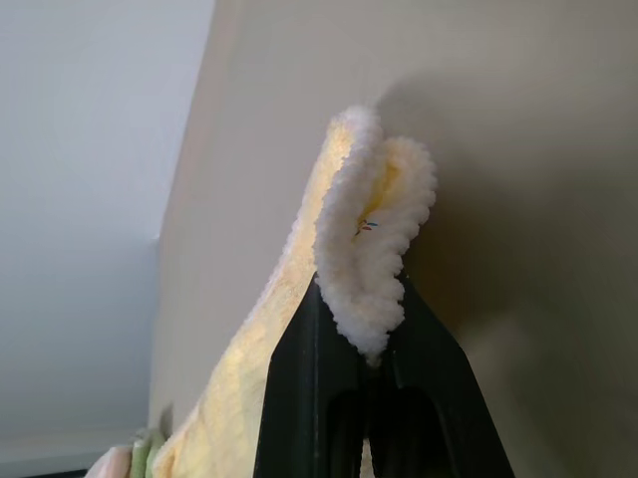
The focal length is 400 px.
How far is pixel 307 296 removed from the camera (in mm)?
68

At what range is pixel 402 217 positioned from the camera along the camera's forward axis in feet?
0.263

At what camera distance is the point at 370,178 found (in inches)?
3.27

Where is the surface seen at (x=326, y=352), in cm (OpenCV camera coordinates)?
(0.2, 1.7, 6.0)

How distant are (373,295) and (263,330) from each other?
10.6 centimetres

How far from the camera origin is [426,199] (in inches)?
3.29

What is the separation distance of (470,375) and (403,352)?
0.011 m

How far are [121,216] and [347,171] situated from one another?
2.768 feet

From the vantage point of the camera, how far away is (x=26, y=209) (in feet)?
2.501

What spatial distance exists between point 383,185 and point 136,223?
846 mm

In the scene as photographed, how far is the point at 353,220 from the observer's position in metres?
0.076

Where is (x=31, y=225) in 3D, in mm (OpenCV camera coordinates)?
(-569, -27, 785)

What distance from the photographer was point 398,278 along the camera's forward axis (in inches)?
2.82

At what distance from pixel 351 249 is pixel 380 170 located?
0.022 m

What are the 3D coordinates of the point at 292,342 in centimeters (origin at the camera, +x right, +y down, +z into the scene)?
(-0.3, 1.6, 6.2)

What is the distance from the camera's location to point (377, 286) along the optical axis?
6.9 centimetres

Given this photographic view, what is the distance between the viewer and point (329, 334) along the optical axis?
0.204ft
